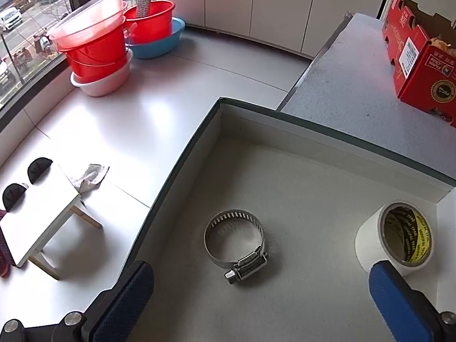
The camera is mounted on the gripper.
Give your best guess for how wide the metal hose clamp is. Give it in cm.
3.6 centimeters
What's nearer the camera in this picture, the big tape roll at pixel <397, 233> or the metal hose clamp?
the metal hose clamp
